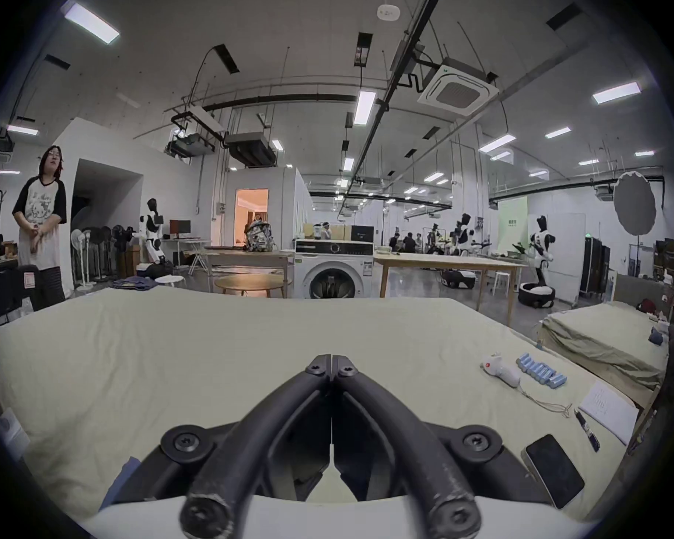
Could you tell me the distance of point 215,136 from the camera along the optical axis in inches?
167.02

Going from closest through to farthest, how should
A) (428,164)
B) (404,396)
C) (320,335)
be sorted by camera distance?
(404,396) → (320,335) → (428,164)

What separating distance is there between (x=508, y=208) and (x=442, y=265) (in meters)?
4.174

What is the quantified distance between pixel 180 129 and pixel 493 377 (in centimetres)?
638.9

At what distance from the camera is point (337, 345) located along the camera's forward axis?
574 mm

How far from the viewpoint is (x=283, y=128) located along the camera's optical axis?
664.0 centimetres

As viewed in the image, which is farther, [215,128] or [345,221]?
[345,221]

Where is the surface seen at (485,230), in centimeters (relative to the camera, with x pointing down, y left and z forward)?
(-120.1, -472.5, 549.8)

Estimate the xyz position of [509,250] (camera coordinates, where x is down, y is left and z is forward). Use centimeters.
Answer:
(-41.5, -400.0, 379.3)

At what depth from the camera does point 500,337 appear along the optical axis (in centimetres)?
56.7

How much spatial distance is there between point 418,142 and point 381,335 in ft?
30.644

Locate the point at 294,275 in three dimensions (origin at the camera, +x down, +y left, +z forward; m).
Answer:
(0.048, 0.311, 1.519)

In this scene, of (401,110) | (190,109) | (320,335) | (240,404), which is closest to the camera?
(240,404)

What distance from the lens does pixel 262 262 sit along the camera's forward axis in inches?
63.65

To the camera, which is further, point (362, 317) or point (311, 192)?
point (311, 192)

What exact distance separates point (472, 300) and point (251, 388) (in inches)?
143.17

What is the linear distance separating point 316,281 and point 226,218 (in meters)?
5.828

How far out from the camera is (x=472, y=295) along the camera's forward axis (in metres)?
3.350

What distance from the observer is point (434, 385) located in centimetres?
38.9

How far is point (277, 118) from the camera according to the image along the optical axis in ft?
19.350

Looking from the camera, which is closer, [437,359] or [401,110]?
[437,359]

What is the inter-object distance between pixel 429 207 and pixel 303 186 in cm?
504.1

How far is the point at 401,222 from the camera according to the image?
8017 millimetres
